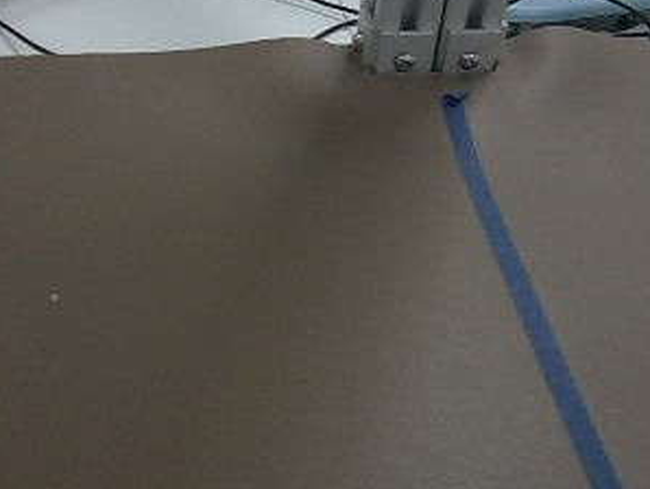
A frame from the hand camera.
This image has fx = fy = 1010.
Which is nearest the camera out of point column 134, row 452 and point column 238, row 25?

point column 134, row 452

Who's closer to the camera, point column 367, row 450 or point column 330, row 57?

point column 367, row 450

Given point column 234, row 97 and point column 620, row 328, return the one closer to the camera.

point column 620, row 328

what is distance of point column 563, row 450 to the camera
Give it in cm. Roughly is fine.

roughly 34 cm

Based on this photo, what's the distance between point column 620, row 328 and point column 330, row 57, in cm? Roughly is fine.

roughly 20 cm

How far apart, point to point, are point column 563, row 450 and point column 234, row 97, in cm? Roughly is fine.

roughly 22 cm

